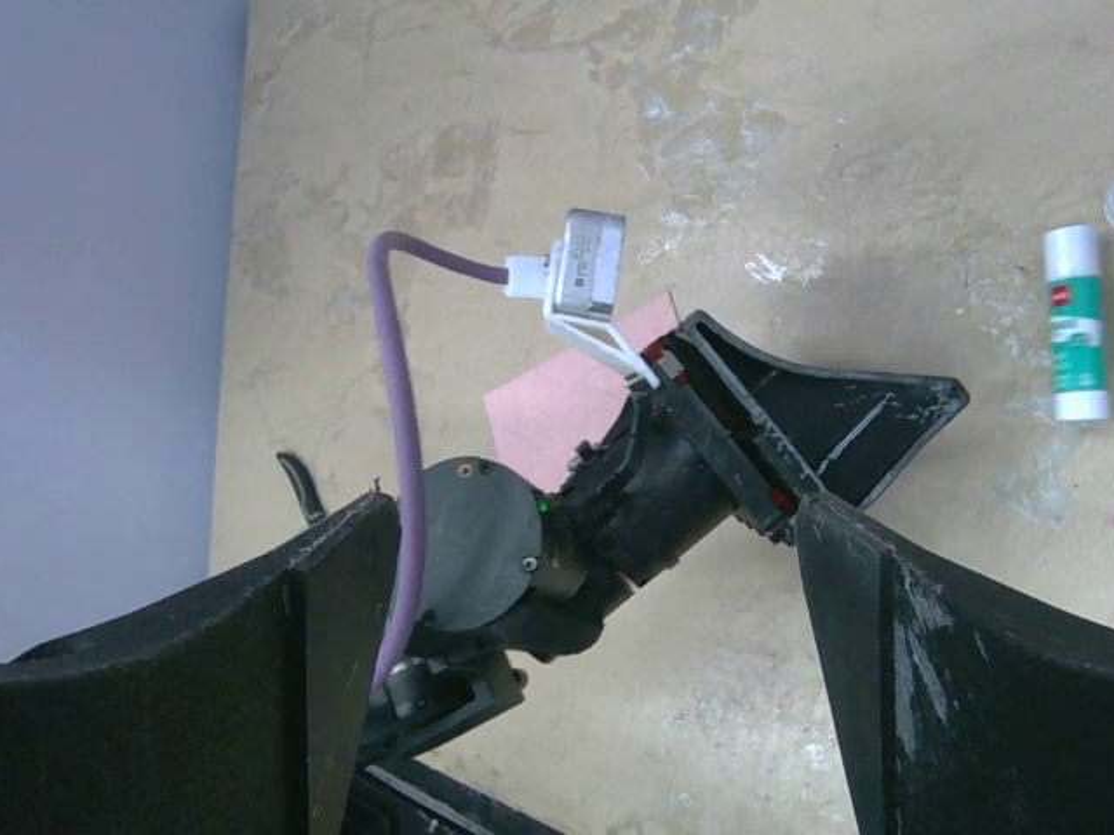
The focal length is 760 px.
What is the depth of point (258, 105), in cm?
76.9
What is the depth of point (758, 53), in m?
0.42
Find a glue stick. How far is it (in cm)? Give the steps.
Pixel: (1071, 244)
Edge pixels: (1070, 227), (1083, 420)
Size in pixels = √((1083 - 1070)² + (420 - 227)²) = 193 px
Real size ≈ 8.1 cm
Distance = focal length · real size / size in pixels = 760 · 8.1 / 193 = 31.9 cm
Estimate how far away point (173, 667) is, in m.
0.07
